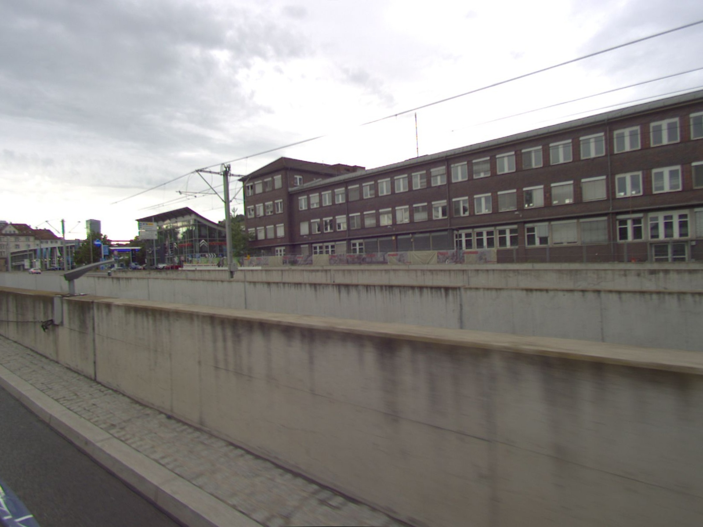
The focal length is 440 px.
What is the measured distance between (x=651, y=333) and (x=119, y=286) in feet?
97.6

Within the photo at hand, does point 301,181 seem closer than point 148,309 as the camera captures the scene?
No

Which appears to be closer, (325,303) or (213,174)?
(325,303)

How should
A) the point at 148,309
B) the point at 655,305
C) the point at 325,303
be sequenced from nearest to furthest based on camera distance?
the point at 655,305 < the point at 325,303 < the point at 148,309

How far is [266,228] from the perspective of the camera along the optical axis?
237ft

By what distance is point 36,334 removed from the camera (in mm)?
6882

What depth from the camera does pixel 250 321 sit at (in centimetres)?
1884

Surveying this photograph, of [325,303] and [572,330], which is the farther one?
[325,303]

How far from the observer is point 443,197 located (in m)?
51.1

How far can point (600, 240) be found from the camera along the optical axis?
4052 cm

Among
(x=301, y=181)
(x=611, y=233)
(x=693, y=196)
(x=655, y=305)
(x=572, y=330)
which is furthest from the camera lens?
(x=301, y=181)

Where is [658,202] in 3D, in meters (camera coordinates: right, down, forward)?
(25.54, -4.92, 37.43)

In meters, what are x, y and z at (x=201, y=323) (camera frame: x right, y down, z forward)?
(-7.59, 2.94, 21.79)

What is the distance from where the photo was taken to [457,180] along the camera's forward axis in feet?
164

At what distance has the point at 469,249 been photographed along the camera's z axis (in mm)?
49211

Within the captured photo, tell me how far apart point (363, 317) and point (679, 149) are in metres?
35.6

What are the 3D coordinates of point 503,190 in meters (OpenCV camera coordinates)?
(15.82, -7.41, 46.26)

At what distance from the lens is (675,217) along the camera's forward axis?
3688cm

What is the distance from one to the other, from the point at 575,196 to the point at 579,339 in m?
35.9

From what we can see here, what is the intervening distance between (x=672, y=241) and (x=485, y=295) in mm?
34130

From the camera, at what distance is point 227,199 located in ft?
91.6

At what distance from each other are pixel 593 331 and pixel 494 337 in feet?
7.68

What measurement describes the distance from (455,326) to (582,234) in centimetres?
3470
